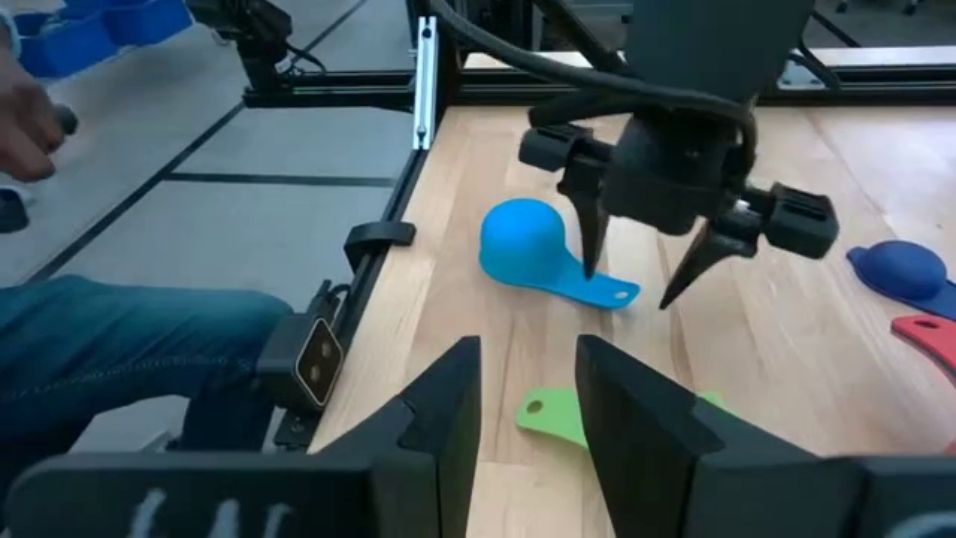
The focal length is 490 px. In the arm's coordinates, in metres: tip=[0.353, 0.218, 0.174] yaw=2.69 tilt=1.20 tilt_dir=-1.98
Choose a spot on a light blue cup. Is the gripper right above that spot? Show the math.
Light blue cup: pixel (526, 256)
Spot straight below the gripper: below the image
Error right in the image ≈ 0.006 m
Error up in the image ≈ 0.208 m
Image right, in the arm's axes = (cos(yaw), sin(yaw)) = (cos(2.69), sin(2.69)) = (-0.900, 0.436)
Image up, in the arm's axes = (-sin(yaw), cos(yaw)) = (-0.436, -0.900)
Move = error right × image right + error up × image up = 0.006 × (-0.900, 0.436) + 0.208 × (-0.436, -0.900) = (-0.096, -0.185) m
Target = tip + move = (0.353, 0.218) + (-0.096, -0.185) = (0.257, 0.033) m
Length of the move = √((-0.096)² + (-0.185)²) = 0.208 m
Lined up (within 0.02 m)? 0.208 ≥ 0.02, so no
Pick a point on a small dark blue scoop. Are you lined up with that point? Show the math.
Small dark blue scoop: pixel (901, 268)
Spot straight below the gripper: below the image
Error right in the image ≈ 0.266 m
Error up in the image ≈ 0.185 m
Image right, in the arm's axes = (cos(yaw), sin(yaw)) = (cos(2.69), sin(2.69)) = (-0.900, 0.436)
Image up, in the arm's axes = (-sin(yaw), cos(yaw)) = (-0.436, -0.900)
Move = error right × image right + error up × image up = 0.266 × (-0.900, 0.436) + 0.185 × (-0.436, -0.900) = (-0.320, -0.051) m
Target = tip + move = (0.353, 0.218) + (-0.320, -0.051) = (0.033, 0.167) m
Length of the move = √((-0.320)² + (-0.051)²) = 0.324 m
Lined up (within 0.02 m)? 0.324 ≥ 0.02, so no
